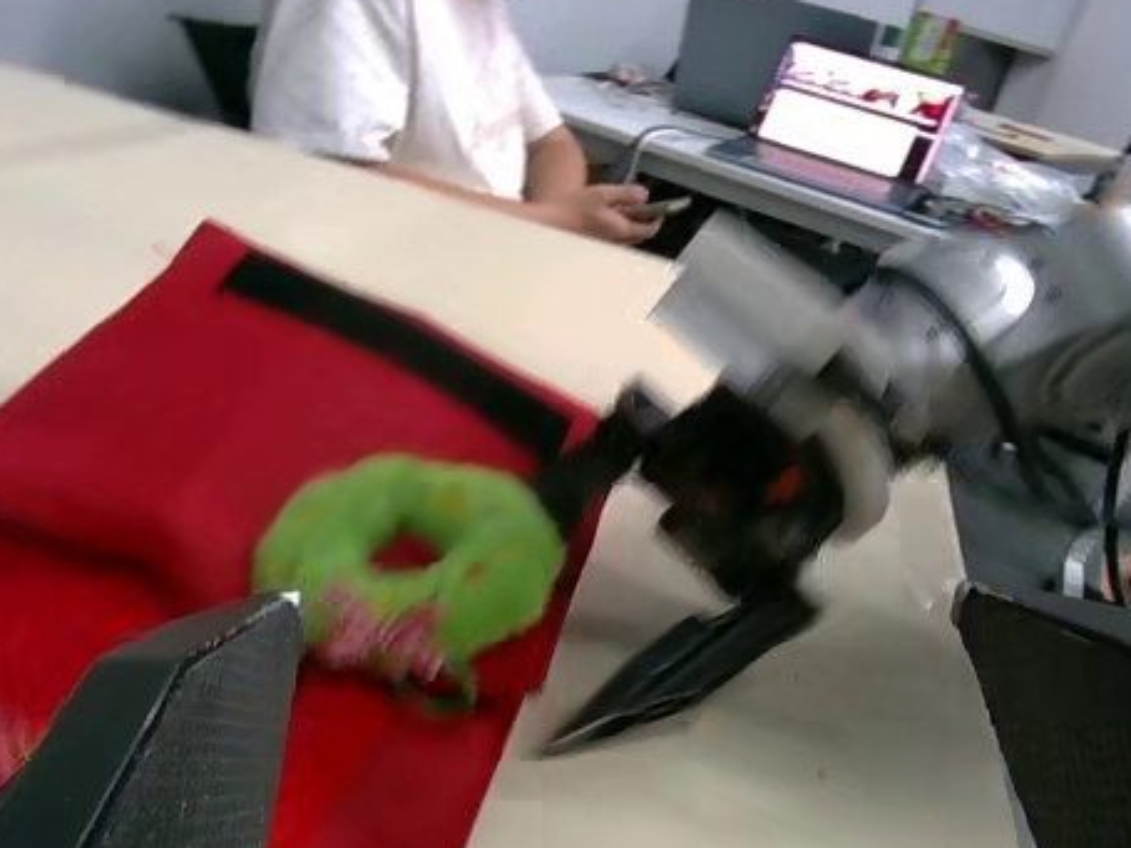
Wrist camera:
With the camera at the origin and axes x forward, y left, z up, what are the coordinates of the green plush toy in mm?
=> [246, 33, -25]
